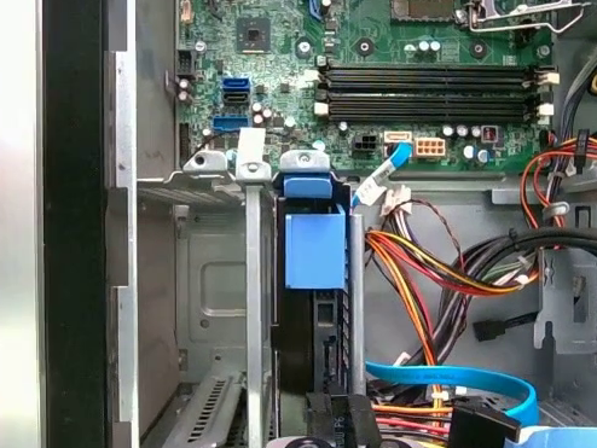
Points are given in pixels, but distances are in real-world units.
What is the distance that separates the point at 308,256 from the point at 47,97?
0.321 feet

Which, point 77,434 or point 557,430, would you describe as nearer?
point 557,430

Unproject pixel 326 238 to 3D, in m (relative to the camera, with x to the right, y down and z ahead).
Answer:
(0.010, 0.005, 0.168)

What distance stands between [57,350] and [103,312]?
18mm

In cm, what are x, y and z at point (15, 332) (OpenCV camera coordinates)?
(-19.0, 7.3, 32.2)

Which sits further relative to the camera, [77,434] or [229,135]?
[229,135]

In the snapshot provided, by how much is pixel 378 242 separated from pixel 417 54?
0.431ft

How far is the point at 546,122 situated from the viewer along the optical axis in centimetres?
31.0

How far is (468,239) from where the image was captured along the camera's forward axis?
319 millimetres

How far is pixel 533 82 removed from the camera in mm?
297

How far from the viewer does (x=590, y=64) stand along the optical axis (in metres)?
0.301

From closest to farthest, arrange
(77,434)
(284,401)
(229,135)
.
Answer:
(77,434) → (284,401) → (229,135)

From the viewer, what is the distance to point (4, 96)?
0.323 metres

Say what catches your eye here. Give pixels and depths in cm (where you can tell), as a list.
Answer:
- blue flat cable [457, 379]
- disk [314, 250]: 16.7 cm

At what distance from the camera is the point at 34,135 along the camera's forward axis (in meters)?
0.323

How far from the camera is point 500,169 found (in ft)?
1.016

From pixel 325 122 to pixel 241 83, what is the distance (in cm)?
5.8

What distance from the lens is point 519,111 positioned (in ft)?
0.995
